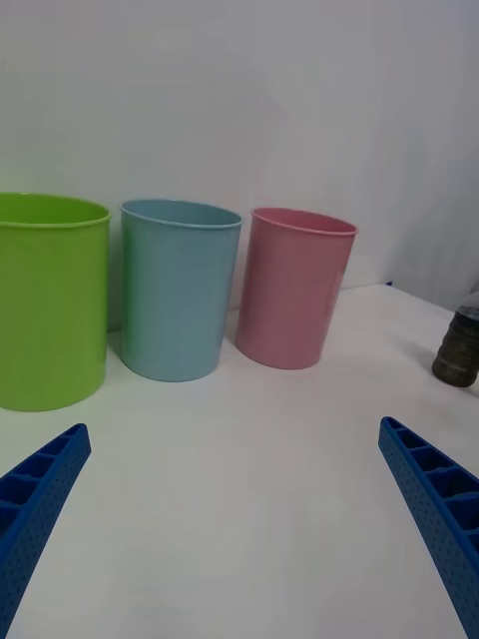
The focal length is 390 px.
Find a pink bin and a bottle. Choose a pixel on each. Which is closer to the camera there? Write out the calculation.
Pink bin: at (293, 278), depth ≈ 53.2 cm
Bottle: at (458, 357), depth ≈ 59.7 cm
Compare the depths: 53.2 < 59.7
Answer: pink bin
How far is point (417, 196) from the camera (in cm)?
96.6
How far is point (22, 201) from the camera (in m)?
0.463
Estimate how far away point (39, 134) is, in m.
0.456
